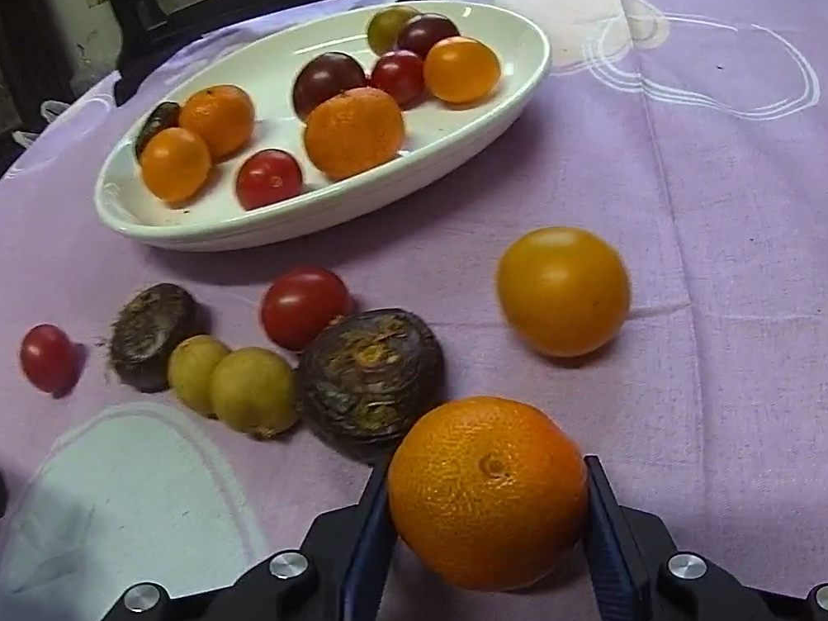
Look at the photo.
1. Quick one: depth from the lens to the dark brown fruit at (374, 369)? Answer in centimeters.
13.1 cm
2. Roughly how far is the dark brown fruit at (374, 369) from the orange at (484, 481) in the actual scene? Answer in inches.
2.0 in
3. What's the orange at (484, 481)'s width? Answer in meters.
0.042 m
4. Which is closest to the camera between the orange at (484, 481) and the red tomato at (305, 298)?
the orange
